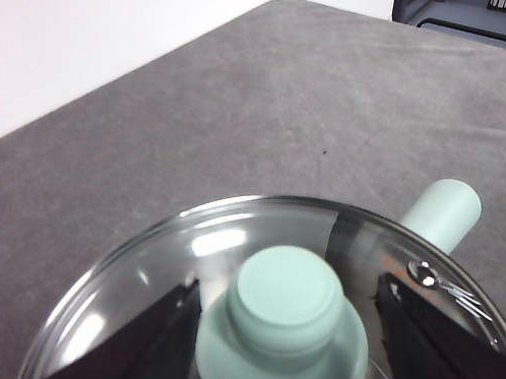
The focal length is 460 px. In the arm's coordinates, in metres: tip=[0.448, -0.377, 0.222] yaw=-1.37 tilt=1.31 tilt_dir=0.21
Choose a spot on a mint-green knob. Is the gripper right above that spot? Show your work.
Mint-green knob: at (283, 302)
Going straight down, the gripper lands at: (292, 290)
Offset right in the picture: about -0.002 m
Offset up in the picture: about -0.005 m
Picture right, in the arm's axes = (cos(yaw), sin(yaw)) = (cos(-1.37), sin(-1.37)) = (0.199, -0.980)
Picture up, in the arm's axes = (-sin(yaw), cos(yaw)) = (0.980, 0.199)
Move = offset right * picture right + offset up * picture up = -0.002 * (0.199, -0.980) + (-0.005) * (0.980, 0.199) = (-0.005, 0.001) m
Goal = tip + move = (0.448, -0.377) + (-0.005, 0.001) = (0.443, -0.376) m
Length of the move = sqrt((-0.005)^2 + 0.001^2) = 0.005 m
Lined up (within 0.02 m)? 0.005 < 0.02, so yes
